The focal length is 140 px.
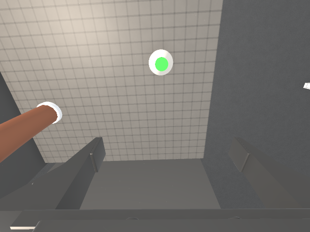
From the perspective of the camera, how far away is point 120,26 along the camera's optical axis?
0.436 metres

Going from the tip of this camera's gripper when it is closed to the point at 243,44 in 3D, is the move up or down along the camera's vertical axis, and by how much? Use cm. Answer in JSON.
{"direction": "up", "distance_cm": 66.5}

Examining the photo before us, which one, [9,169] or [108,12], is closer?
[108,12]

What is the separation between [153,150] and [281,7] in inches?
61.57

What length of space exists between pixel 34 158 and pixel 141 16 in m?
0.735

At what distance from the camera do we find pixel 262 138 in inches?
64.94

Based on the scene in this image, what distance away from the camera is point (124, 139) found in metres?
0.613

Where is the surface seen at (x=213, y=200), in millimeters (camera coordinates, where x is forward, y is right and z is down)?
(535, 228, 330)

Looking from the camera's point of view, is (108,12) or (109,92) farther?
(109,92)

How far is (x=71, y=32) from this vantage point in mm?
444

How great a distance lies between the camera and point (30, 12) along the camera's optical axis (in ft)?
1.388

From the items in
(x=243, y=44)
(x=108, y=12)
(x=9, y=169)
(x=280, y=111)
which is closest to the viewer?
(x=108, y=12)

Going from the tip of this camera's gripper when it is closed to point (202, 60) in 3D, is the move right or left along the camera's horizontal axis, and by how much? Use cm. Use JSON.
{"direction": "right", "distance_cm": 15.6}

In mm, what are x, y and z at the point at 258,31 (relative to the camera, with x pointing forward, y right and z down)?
(1197, 904, -743)

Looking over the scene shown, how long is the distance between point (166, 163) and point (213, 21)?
0.637 metres

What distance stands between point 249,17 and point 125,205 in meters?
1.619

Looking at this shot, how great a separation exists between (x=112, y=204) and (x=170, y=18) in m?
0.698

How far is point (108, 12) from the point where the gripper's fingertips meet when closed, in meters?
0.493

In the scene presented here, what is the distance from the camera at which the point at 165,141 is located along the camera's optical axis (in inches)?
24.21

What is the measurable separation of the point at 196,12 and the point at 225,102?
123.5 cm

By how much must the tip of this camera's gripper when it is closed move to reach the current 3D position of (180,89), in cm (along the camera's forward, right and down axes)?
(41.9, 8.7, -12.3)

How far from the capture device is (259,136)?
164.1 centimetres

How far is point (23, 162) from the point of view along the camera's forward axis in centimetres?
56.6

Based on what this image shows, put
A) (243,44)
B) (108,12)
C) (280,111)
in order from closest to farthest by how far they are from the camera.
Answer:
1. (108,12)
2. (243,44)
3. (280,111)

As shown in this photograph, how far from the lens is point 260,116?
1532mm

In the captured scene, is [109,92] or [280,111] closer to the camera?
[109,92]

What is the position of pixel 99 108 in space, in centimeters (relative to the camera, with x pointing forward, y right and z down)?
(55.2, -22.3, -3.2)
